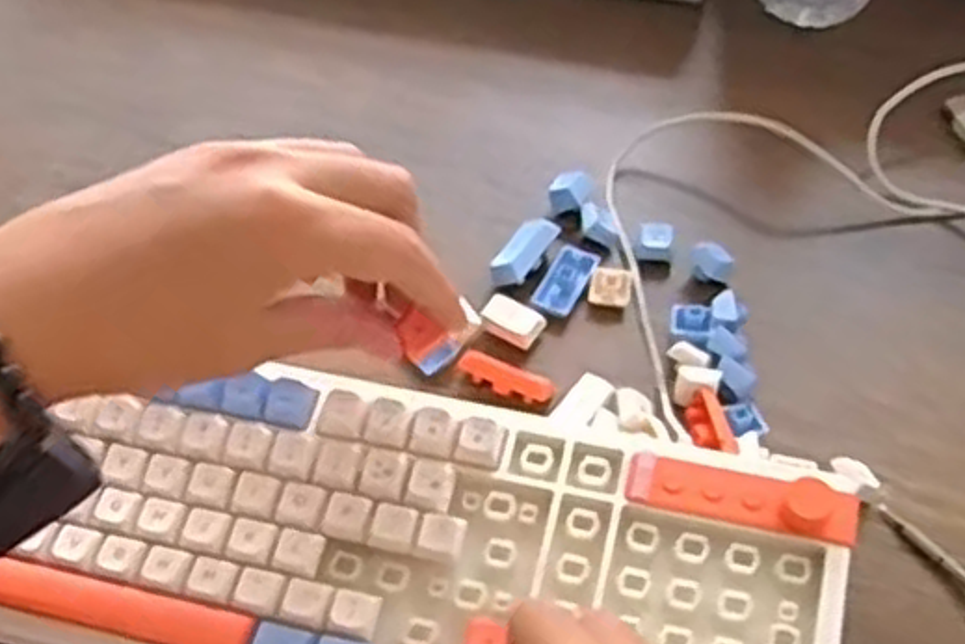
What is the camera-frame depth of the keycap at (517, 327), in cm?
51.7
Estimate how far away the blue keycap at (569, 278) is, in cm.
52.9
